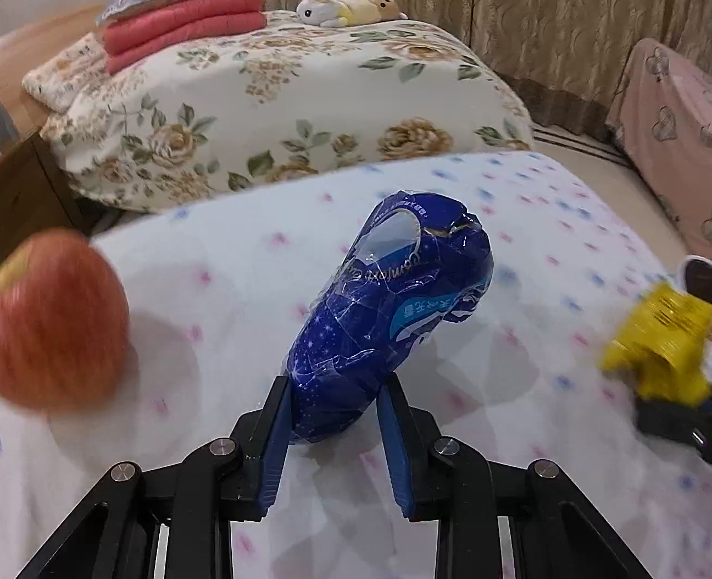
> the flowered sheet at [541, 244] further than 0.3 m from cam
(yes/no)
No.
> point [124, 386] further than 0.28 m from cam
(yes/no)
No.
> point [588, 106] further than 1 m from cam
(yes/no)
Yes.
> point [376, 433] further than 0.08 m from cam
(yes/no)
Yes.
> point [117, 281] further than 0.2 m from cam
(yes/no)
No.
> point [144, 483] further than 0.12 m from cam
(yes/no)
No.
